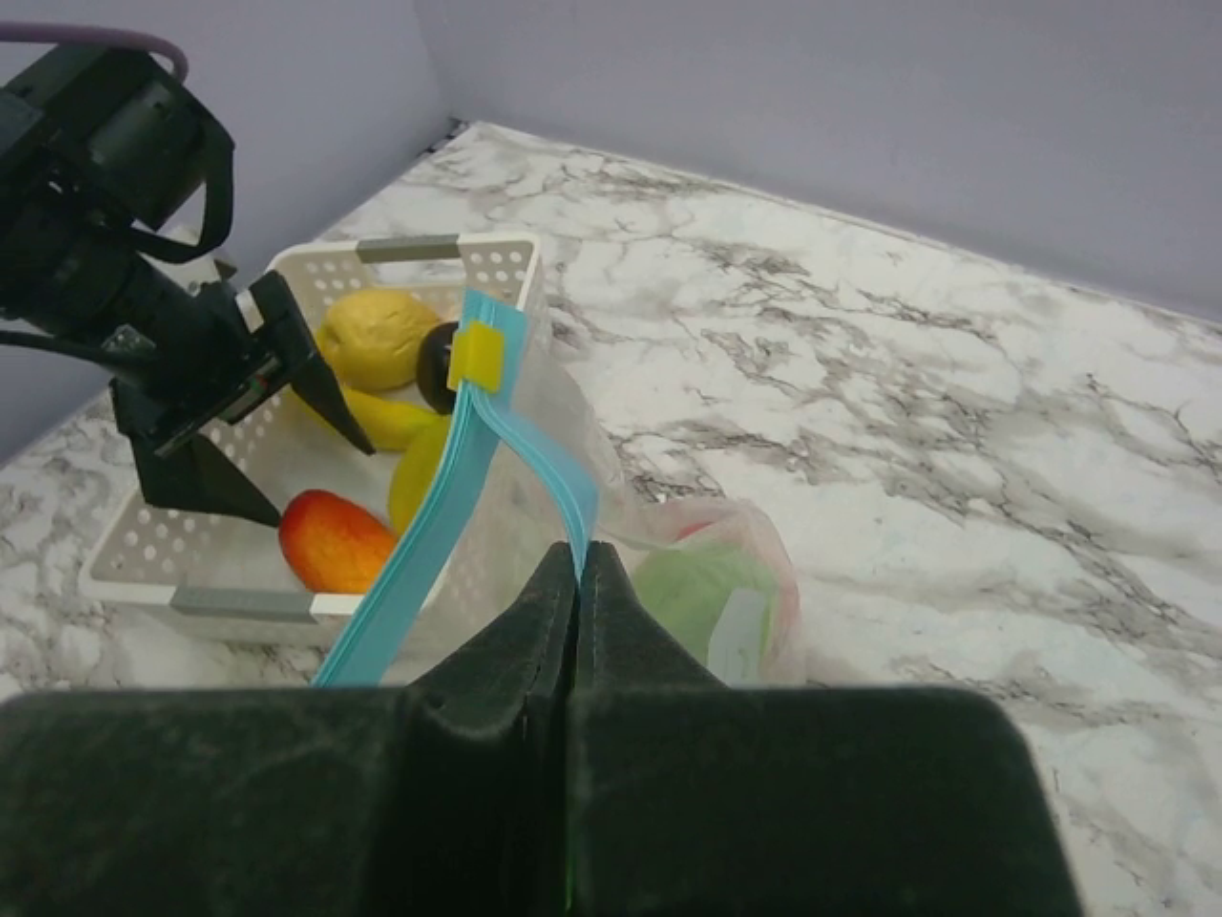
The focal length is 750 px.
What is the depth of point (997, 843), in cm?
3.1
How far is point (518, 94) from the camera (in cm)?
76.4
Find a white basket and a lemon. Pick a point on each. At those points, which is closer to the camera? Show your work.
White basket: at (222, 602), depth ≈ 38.0 cm
Lemon: at (371, 333), depth ≈ 51.3 cm
Depths: 38.0 < 51.3
Closer: white basket
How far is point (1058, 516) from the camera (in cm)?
42.4
